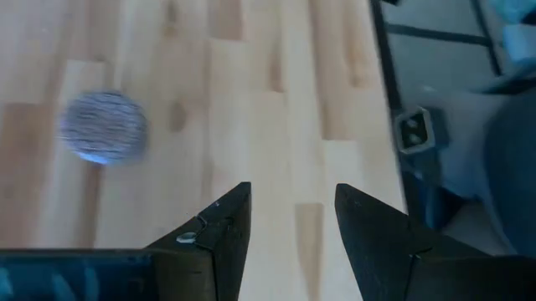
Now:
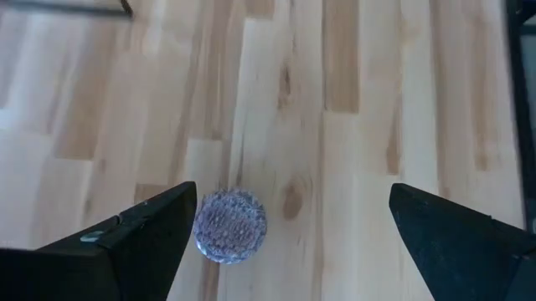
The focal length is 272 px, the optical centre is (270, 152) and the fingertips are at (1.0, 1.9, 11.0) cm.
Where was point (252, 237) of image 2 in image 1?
[127, 131]
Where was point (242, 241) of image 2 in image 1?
[115, 135]
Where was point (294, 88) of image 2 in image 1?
[180, 18]
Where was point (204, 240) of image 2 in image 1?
[72, 135]
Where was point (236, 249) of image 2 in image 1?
[109, 143]
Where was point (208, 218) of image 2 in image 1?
[76, 114]
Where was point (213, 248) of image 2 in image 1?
[83, 143]
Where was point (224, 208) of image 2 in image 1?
[96, 105]
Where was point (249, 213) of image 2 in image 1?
[124, 109]
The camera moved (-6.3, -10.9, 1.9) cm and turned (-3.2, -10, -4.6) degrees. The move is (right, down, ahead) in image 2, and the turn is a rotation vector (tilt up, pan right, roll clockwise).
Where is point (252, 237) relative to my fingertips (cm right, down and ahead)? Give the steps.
In image 1: (127, 131)
Lens distortion: small
Corrected for the turn = (127, 131) rotated by (3.2, 10, 4.6) degrees = (185, 109)
Disparity in y = 109 - 237 = -128 px
Pixels from centre = 109 - 152 = -43 px
Depth = (focal length * move down - pixels from centre * move ahead) / disparity = (272 * (-10.9) - (-43) * 1.9) / (-128) = (-2964.8 - (-81.7)) / (-128) = -2883.1 / (-128) = 22.5 cm
Right of the camera = (x - centre x) * depth / focal length = (252 - 270) * 22.5 / 272 = -1.5 cm
Down from the camera = (y - centre y) * depth / focal length = (237 - 152) * 22.5 / 272 = 7.0 cm
Offset = (right, down, depth) - fingertips = (-1.5, 7.0, 22.5) - (1.0, 1.9, 11.0) = (-2.5, 5.1, 11.5) cm
Between the fingers? no
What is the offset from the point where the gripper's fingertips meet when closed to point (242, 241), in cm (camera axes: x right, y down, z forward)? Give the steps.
In image 1: (115, 135)
Lens distortion: small
Corrected for the turn = (115, 135) rotated by (3.2, 10, 4.6) degrees = (174, 112)
Disparity in y = 112 - 241 = -129 px
Pixels from centre = 112 - 152 = -40 px
Depth = (focal length * move down - pixels from centre * move ahead) / disparity = (272 * (-10.9) - (-40) * 1.9) / (-129) = (-2964.8 - (-76)) / (-129) = -2888.8 / (-129) = 22.4 cm
Right of the camera = (x - centre x) * depth / focal length = (242 - 270) * 22.4 / 272 = -2.3 cm
Down from the camera = (y - centre y) * depth / focal length = (241 - 152) * 22.4 / 272 = 7.3 cm
Offset = (right, down, depth) - fingertips = (-2.3, 7.3, 22.4) - (1.0, 1.9, 11.0) = (-3.3, 5.4, 11.4) cm
Between the fingers? no
